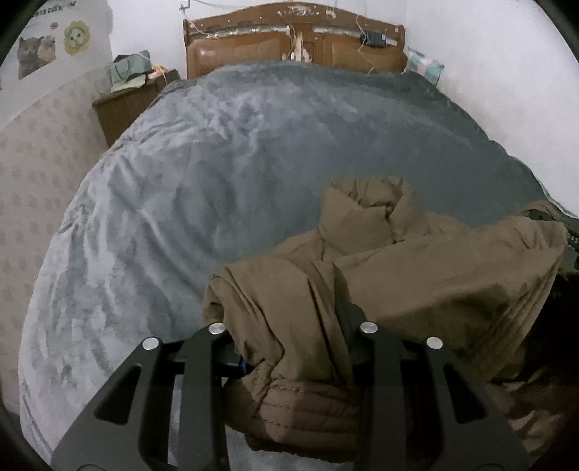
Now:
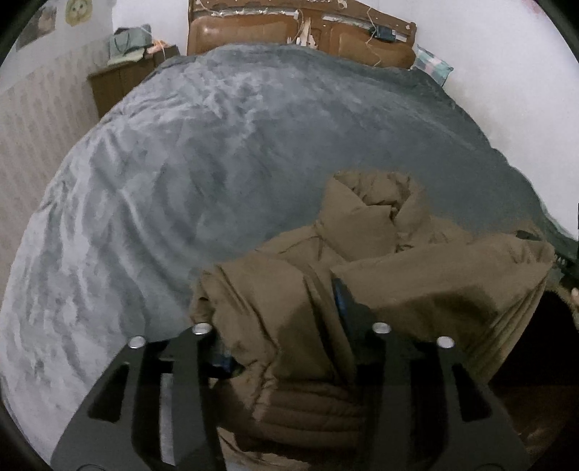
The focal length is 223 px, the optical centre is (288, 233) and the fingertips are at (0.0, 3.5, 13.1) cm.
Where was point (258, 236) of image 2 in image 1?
[268, 243]
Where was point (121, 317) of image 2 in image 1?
[148, 320]
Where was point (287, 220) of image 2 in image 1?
[293, 228]
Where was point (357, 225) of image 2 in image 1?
[354, 226]
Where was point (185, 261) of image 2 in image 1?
[205, 268]
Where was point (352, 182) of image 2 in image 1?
[348, 188]
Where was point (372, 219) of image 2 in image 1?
[367, 219]
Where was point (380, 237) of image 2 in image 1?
[376, 235]
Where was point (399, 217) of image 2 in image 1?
[393, 216]
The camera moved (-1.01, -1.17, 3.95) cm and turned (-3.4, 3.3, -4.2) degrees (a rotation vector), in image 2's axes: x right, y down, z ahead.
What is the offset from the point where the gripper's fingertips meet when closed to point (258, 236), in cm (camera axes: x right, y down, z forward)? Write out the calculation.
In image 1: (268, 243)
Lens distortion: small
With the camera's turn undone = (268, 243) rotated by (3.4, -3.3, 4.2) degrees = (255, 228)
Parallax in y = 228 − 236 = -8 px, too small to triangulate
Estimated depth ≈ 30.2 cm
Right of the camera = (x − centre x) × depth / focal length = (258 − 288) × 30.2 / 223 = -4.1 cm
Down from the camera = (y − centre y) × depth / focal length = (236 − 233) × 30.2 / 223 = 0.4 cm
From the fingertips = (right, down, depth) − fingertips = (-4.1, 0.4, 30.2) − (0.0, 3.5, 13.1) = (-4.1, -3.1, 17.1) cm
Between the fingers? no
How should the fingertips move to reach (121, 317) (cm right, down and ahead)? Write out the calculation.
In image 1: (148, 320)
Lens distortion: too large to triangulate
Estimated depth ≈ 18.9 cm
Right of the camera ≈ -19.3 cm
Down from the camera ≈ 9.7 cm
From the fingertips = (right, down, depth) − fingertips = (-19.3, 9.7, 18.9) − (0.0, 3.5, 13.1) = (-19.3, 6.2, 5.8) cm
Between the fingers? no
